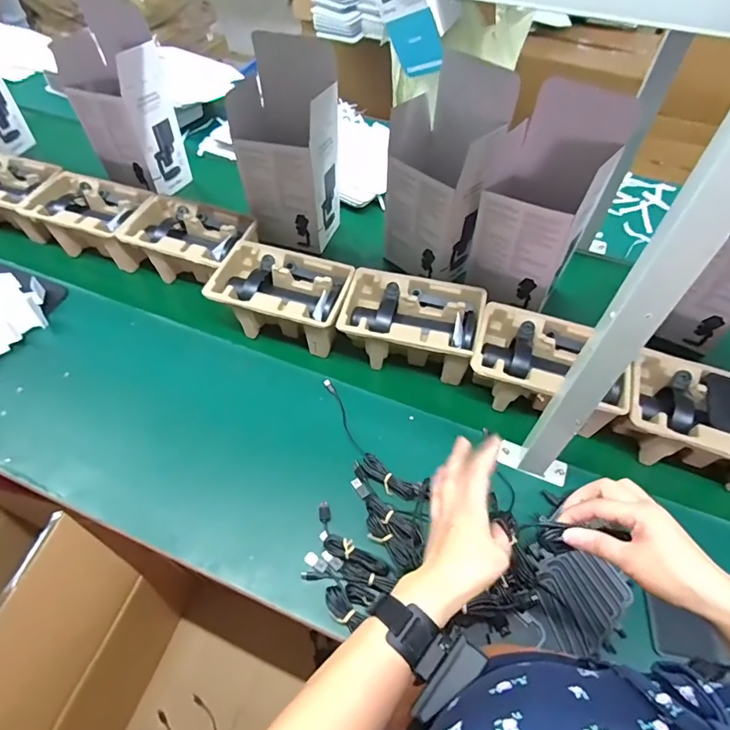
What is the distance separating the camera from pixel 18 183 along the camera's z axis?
3.308 feet

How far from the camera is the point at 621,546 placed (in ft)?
1.243

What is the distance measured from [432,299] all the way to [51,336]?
26.73 inches

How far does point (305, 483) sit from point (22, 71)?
1594mm

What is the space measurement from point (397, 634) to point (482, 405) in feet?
1.576

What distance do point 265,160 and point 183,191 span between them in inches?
16.05

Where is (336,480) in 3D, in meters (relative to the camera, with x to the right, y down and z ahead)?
(-0.042, 0.170, 0.696)

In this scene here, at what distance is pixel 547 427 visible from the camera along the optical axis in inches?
24.06

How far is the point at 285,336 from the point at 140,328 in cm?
26.9

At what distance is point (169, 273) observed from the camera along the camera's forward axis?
36.49 inches

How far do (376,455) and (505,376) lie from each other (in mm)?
223

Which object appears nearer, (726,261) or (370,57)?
(726,261)

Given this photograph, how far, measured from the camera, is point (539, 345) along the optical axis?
73.4 cm

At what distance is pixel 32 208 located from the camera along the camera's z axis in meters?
0.905

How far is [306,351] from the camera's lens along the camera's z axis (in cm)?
83.9

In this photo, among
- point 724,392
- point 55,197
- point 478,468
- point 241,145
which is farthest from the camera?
point 55,197

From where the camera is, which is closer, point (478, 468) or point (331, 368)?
point (478, 468)

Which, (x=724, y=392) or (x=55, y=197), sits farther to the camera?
(x=55, y=197)

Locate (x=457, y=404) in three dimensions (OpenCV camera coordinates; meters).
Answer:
(0.158, 0.067, 0.805)

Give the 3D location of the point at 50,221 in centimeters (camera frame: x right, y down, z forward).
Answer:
(-59.7, -27.2, 89.7)

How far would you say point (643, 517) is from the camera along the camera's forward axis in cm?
37.3

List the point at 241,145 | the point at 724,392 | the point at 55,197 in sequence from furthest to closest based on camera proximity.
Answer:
the point at 55,197
the point at 241,145
the point at 724,392

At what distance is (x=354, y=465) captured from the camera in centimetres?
70.6
